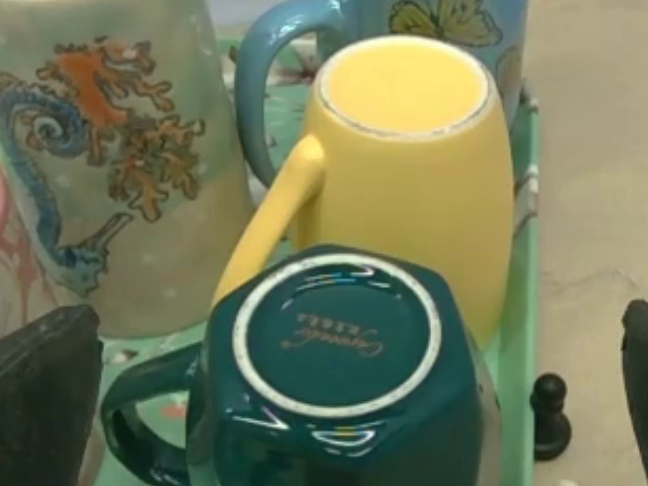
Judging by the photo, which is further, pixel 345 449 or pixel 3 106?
pixel 3 106

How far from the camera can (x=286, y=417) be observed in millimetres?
188

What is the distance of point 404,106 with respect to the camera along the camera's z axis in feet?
0.914

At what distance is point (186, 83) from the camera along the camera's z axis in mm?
301

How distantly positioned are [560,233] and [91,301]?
7.59 inches

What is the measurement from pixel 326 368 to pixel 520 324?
156 mm

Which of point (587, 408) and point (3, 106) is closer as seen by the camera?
point (3, 106)

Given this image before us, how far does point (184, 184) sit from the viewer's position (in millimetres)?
318

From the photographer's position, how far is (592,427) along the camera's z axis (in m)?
0.317

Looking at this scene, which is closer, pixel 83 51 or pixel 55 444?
pixel 55 444

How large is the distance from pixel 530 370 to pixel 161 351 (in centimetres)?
13.6

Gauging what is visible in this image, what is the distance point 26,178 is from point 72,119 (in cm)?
3.7

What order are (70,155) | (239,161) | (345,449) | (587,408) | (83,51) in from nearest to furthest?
(345,449) → (83,51) → (70,155) → (587,408) → (239,161)

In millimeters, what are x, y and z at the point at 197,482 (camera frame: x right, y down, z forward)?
(-29, 56, 218)

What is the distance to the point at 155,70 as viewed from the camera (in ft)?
0.947

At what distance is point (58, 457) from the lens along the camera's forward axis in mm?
128

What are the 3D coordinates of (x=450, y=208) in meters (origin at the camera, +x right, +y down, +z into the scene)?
(0.039, -0.011, 0.283)

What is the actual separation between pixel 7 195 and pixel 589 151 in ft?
0.896

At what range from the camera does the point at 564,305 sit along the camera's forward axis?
14.11 inches

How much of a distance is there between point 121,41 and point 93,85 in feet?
0.055

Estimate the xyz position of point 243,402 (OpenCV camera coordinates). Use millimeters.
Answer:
(-17, 33, 193)

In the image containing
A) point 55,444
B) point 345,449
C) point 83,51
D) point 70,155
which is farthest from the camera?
point 70,155

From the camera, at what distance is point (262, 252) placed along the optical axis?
0.941ft
